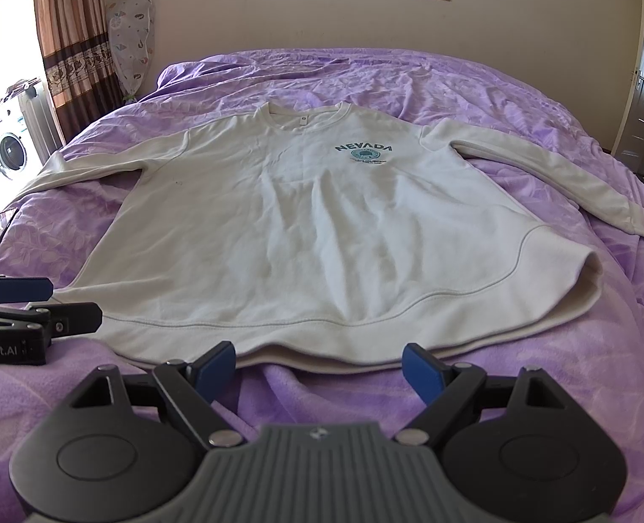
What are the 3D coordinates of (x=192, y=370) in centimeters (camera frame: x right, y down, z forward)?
(-4.1, 3.4, 9.1)

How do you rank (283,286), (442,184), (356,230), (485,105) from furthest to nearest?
(485,105), (442,184), (356,230), (283,286)

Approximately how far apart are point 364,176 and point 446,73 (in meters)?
0.813

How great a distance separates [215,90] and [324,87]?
0.951ft

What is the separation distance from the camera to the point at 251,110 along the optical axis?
0.635 metres

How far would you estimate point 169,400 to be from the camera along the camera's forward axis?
0.222 feet

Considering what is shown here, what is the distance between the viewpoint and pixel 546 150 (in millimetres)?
468

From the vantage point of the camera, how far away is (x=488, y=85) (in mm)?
780

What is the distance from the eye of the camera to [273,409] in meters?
0.157

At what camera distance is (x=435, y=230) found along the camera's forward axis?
0.288 m

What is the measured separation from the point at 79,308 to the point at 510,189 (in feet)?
1.346

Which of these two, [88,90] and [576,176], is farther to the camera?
[88,90]

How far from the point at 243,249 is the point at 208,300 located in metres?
0.074

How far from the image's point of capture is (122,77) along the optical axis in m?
1.536

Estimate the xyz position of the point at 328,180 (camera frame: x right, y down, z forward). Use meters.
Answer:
(0.009, -0.109, 0.420)

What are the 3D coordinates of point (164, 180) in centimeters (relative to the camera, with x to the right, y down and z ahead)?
(-23.9, -12.6, 43.2)

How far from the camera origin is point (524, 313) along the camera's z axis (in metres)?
0.164

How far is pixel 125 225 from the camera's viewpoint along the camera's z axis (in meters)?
0.345

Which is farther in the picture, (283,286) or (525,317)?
(283,286)

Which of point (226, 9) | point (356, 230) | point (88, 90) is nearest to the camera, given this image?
point (356, 230)

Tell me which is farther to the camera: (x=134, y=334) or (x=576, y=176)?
(x=576, y=176)

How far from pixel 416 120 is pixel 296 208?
0.415 m

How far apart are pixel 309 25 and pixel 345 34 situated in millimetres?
234
